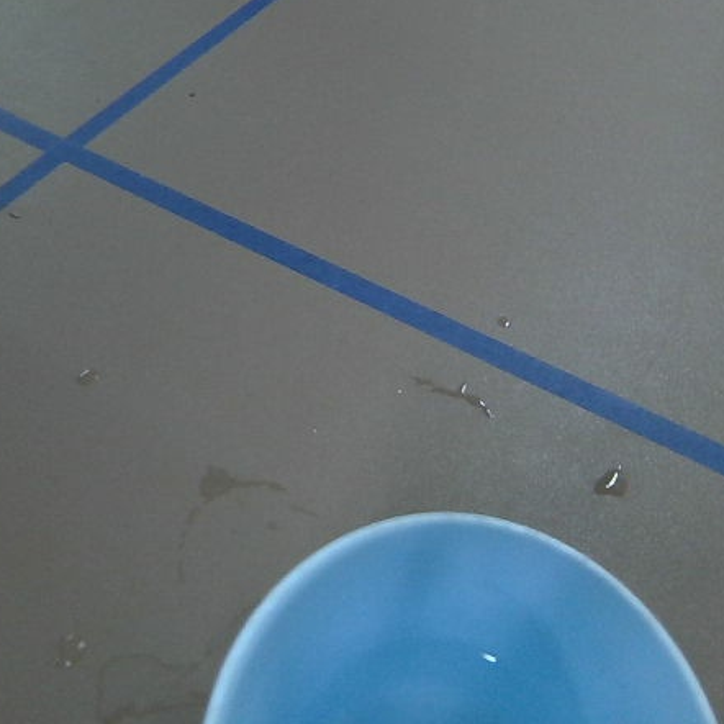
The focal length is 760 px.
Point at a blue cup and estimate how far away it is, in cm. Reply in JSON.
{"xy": [428, 623], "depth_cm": 15.8}
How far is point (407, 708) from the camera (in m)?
0.175
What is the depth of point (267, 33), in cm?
36.0
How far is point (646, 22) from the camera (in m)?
0.374
